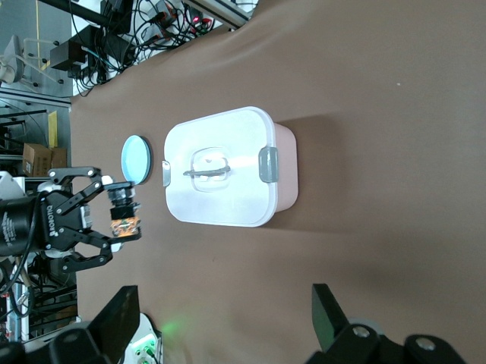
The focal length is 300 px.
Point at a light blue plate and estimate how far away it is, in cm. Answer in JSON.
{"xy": [135, 152], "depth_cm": 110.2}
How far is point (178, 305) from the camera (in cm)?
98.0
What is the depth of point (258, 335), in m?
0.766
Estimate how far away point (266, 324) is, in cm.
74.7
